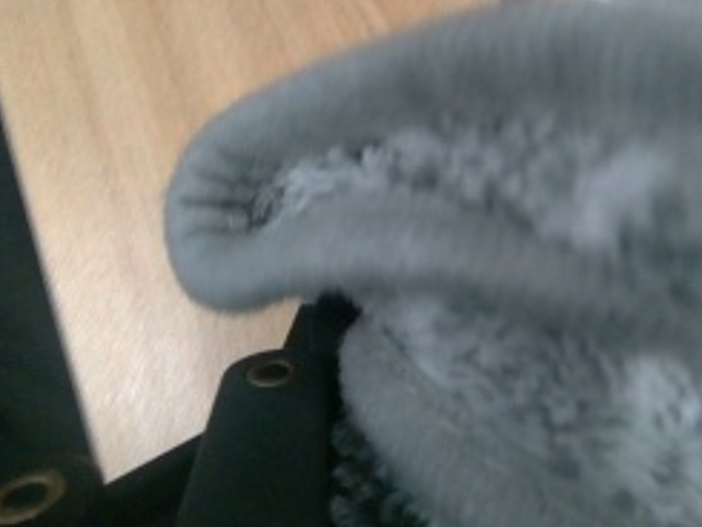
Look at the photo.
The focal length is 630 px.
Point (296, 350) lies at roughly 8.3 cm from the camera.
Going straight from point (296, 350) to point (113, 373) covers 6.2 cm.
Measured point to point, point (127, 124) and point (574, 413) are 11.8 cm apart.
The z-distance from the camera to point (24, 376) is 22.0 cm.
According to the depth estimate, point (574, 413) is 6.3 cm from the camera.
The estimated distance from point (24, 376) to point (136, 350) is 11.3 cm.
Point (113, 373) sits 12.9 cm from the camera.
